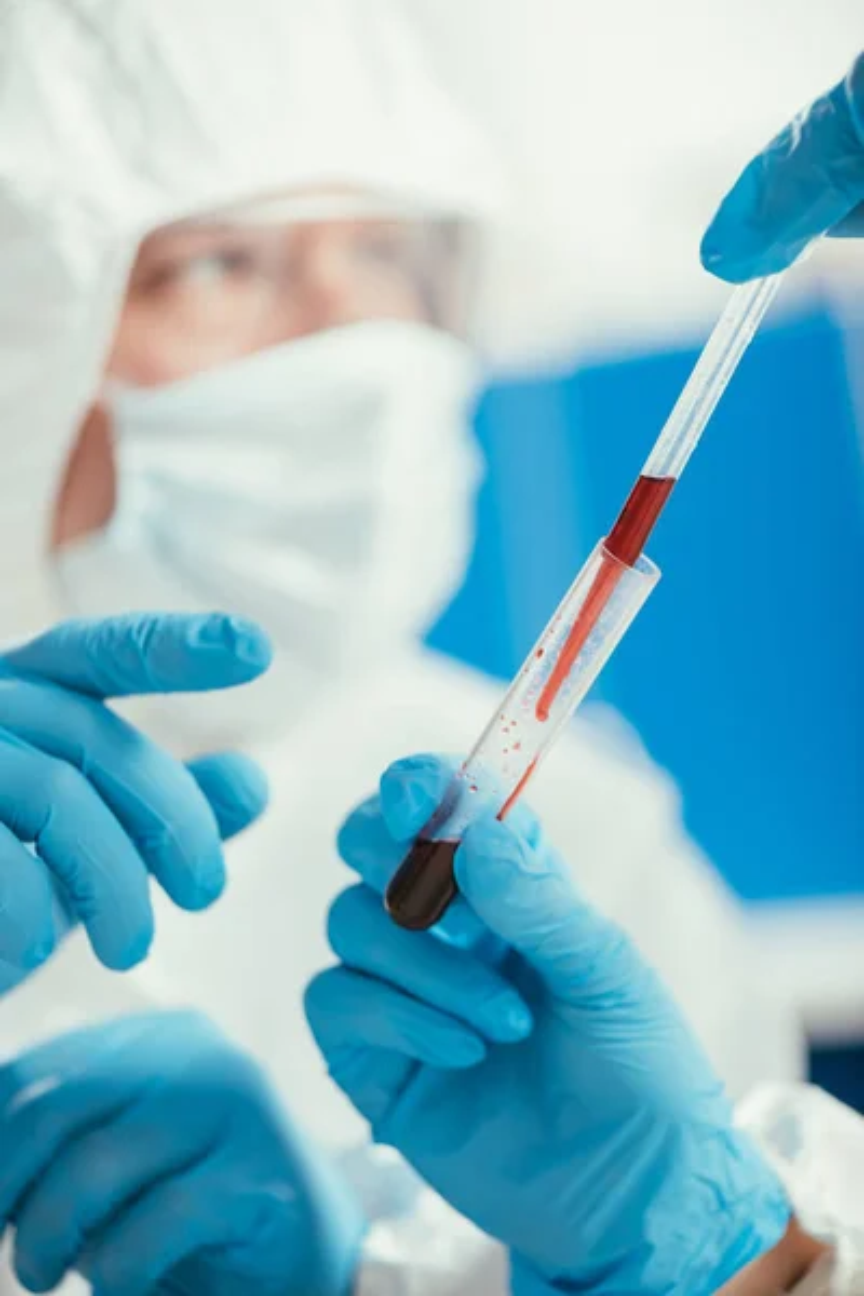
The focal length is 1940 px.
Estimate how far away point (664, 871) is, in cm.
71.3
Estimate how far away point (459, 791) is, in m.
0.447
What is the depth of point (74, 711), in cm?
46.0
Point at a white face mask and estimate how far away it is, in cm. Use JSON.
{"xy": [292, 504], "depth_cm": 67.3}
